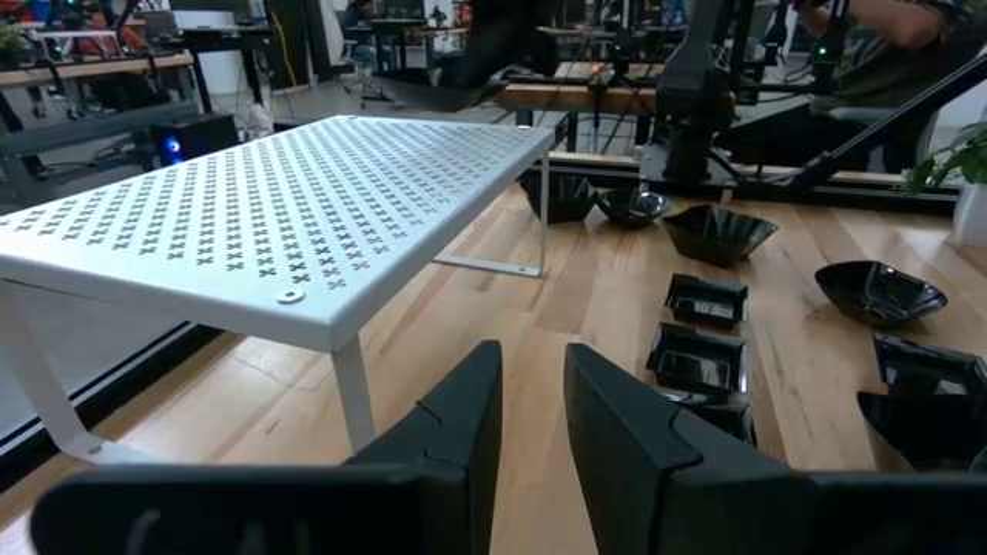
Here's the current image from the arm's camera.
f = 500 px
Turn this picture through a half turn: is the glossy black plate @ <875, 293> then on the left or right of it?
Left.
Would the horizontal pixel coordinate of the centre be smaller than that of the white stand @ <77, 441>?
No.
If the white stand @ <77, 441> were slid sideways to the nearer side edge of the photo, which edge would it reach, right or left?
Left.
